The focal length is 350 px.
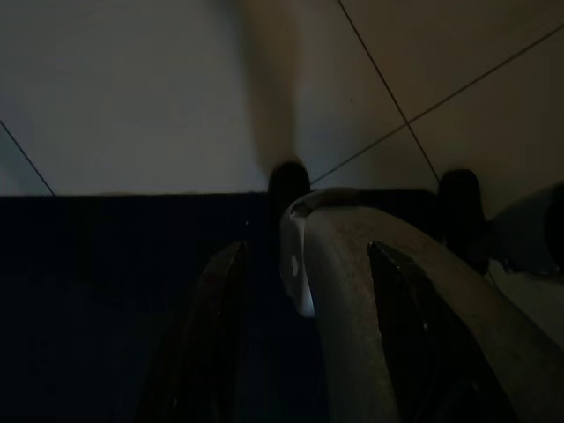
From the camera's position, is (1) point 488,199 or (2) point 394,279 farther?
(1) point 488,199

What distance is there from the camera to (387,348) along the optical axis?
0.306 ft

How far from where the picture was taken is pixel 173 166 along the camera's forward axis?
1.895 ft

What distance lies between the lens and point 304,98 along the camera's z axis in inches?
22.50

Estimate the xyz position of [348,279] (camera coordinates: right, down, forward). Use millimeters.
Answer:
(28, 28, 148)

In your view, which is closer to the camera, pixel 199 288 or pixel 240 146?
pixel 199 288

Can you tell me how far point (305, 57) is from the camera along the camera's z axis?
557 millimetres

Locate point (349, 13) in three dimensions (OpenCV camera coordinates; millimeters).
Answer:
(104, -309, 543)

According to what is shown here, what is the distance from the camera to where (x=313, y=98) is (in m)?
0.573

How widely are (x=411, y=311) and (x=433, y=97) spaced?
592mm

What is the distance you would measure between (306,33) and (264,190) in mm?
257

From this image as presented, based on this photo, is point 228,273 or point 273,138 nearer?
point 228,273

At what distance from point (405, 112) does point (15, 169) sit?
641 mm

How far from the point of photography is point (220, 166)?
0.583m

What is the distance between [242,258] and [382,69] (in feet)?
1.813

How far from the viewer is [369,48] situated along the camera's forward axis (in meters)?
0.559

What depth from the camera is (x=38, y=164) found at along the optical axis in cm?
56.0

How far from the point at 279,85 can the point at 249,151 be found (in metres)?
0.114

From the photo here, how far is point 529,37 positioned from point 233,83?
1.619ft

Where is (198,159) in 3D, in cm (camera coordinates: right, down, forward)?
(-13.6, -8.7, 57.8)

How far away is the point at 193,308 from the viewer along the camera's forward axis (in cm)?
7.5
